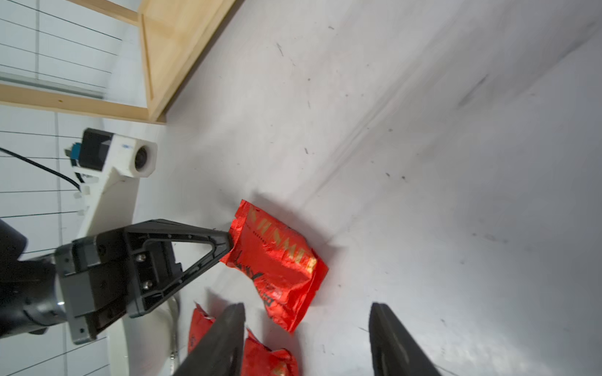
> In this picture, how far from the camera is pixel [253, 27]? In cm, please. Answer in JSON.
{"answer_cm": 23}
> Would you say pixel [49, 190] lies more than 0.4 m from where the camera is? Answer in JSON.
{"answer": true}
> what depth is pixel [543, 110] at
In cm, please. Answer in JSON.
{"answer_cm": 10}
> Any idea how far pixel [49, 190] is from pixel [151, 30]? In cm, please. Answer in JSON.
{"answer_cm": 55}
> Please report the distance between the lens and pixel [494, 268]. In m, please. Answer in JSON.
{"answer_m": 0.11}
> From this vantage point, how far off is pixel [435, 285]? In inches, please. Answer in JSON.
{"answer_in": 5}
